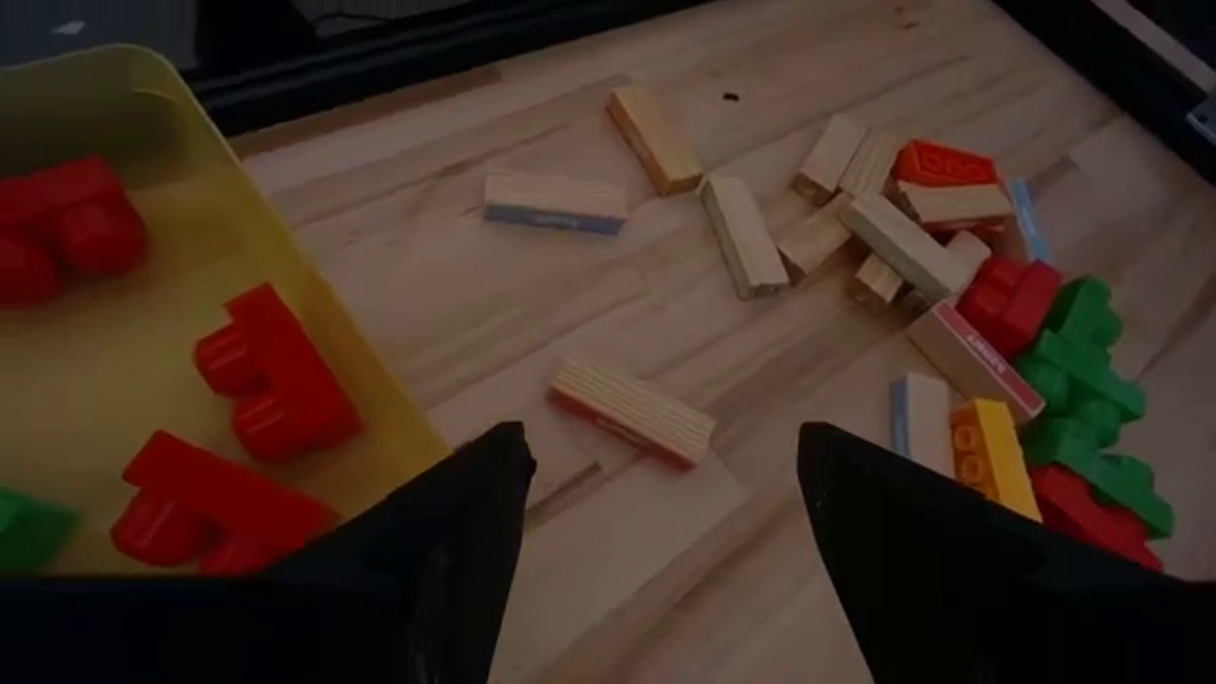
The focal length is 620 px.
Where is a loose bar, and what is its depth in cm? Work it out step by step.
Location: (631, 411)
Opposite edges: (554, 369), (708, 448)
Size in pixels = √((708 - 554)² + (448 - 369)²) = 173 px
True size ≈ 7.8 cm
Depth = focal length × true size / size in pixels = 620 × 7.8 / 173 = 28.0 cm
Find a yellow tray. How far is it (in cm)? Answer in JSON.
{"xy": [114, 342], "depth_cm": 25.0}
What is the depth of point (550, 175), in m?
0.33
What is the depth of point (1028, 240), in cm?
37.9
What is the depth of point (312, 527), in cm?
21.0
